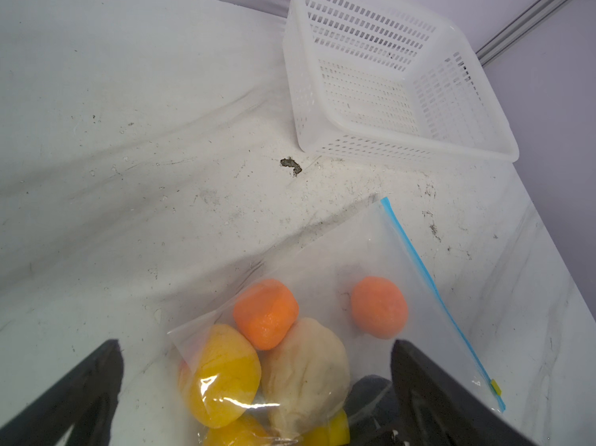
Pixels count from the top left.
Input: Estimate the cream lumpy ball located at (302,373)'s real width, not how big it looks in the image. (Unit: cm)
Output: 8.0cm
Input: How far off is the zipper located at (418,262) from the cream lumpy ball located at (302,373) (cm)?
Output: 26.5cm
